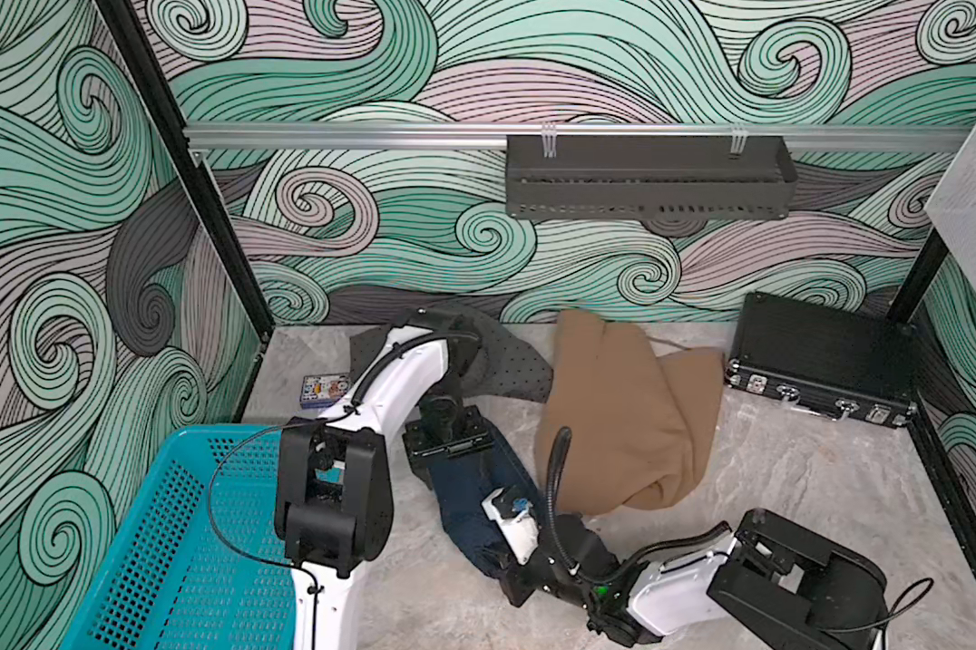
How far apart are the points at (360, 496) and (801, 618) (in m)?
0.377
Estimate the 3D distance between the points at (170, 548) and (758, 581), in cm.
80.3
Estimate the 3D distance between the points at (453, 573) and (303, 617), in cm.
32.4
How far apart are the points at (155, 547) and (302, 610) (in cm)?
41.2
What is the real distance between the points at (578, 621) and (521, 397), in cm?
39.1
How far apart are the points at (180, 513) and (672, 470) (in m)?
0.715
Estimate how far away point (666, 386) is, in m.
1.117
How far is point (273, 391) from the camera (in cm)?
114.6
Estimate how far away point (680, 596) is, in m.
0.624
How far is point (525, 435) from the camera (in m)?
1.084
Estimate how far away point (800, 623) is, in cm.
50.9
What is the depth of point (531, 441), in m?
1.074
